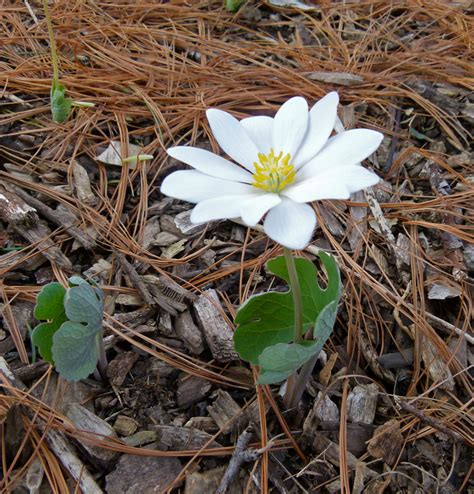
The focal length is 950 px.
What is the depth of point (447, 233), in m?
0.351
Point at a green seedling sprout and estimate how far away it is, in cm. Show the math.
Location: (71, 328)
Endpoints: (69, 278), (79, 379)
Size in the image = √((79 − 69)² + (379 − 278)²) = 101 px
True size ≈ 3.0 cm
Distance from the camera = focal length × true size / size in the image = 950 × 3.0 / 101 = 28.2 cm
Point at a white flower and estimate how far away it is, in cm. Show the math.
Location: (275, 168)
Endpoints: (161, 190), (379, 144)
Size in the image = √((379 − 161)² + (190 − 144)²) = 223 px
True size ≈ 6.1 cm
Distance from the camera = focal length × true size / size in the image = 950 × 6.1 / 223 = 26.0 cm
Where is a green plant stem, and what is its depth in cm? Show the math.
Location: (297, 321)
Endpoints: (289, 249), (291, 407)
Size in the image = √((291 − 289)² + (407 − 249)²) = 158 px
True size ≈ 4.4 cm
Distance from the camera = focal length × true size / size in the image = 950 × 4.4 / 158 = 26.5 cm
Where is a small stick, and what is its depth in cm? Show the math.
Location: (57, 217)
Endpoints: (9, 184), (95, 245)
Size in the image = √((95 − 9)² + (245 − 184)²) = 105 px
True size ≈ 3.9 cm
Distance from the camera = focal length × true size / size in the image = 950 × 3.9 / 105 = 35.3 cm
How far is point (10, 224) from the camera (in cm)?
34.3
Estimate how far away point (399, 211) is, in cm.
36.2
